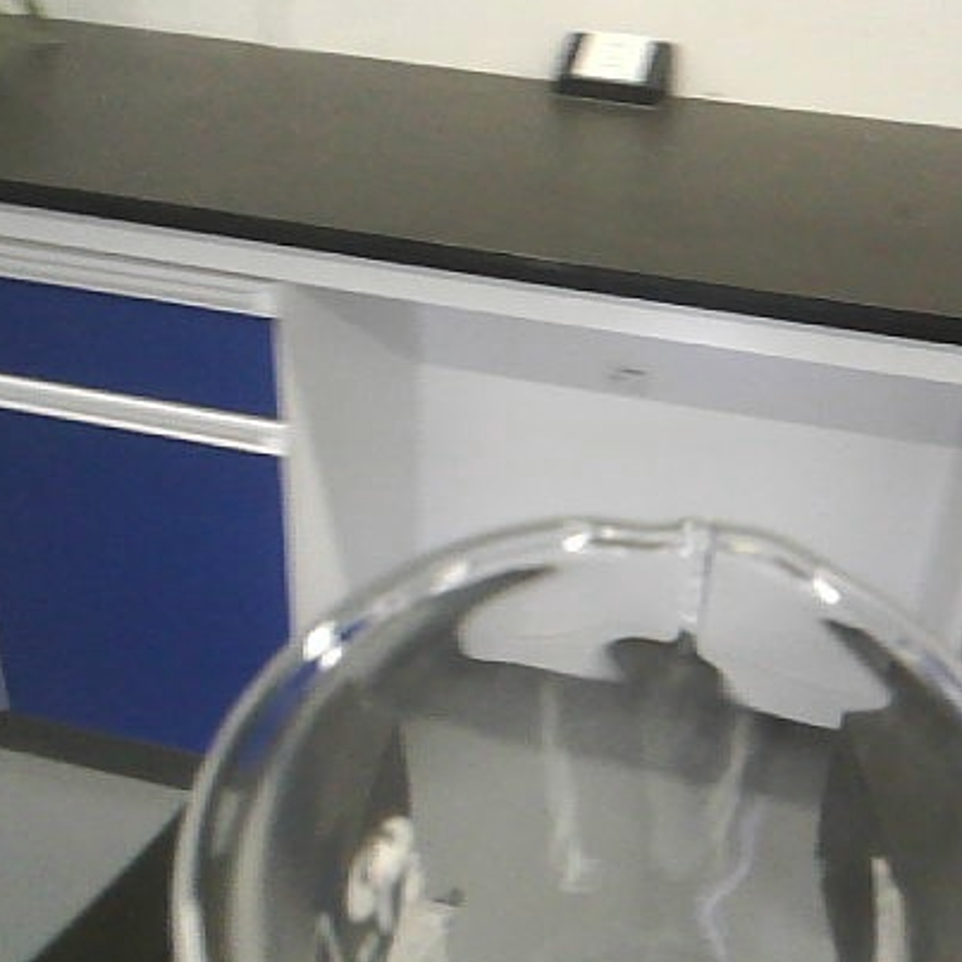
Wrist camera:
In terms of distance to the camera, which is greater: the wide matte-black benchtop or the white socket box?
Answer: The white socket box
What length does the white socket box have? Use feet.
Answer: 0.5 ft
